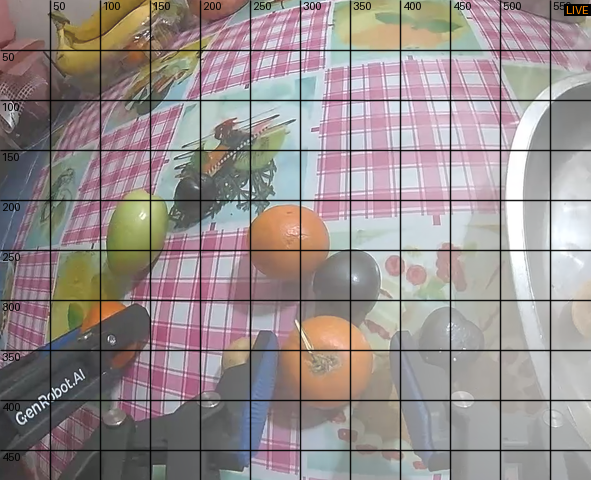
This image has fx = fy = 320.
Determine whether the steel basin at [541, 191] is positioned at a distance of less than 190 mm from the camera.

yes

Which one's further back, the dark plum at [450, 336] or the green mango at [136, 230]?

the green mango

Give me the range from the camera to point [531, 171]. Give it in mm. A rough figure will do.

108 mm

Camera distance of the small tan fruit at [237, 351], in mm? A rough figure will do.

128 mm

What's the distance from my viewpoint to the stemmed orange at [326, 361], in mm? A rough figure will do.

106 mm

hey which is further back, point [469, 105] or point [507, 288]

point [469, 105]

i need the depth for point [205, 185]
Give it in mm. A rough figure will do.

179 mm

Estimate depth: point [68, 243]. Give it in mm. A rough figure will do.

242 mm

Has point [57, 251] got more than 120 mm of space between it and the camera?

yes

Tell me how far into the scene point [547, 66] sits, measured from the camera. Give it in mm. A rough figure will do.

151 mm

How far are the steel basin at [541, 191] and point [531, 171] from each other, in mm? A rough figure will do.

16 mm

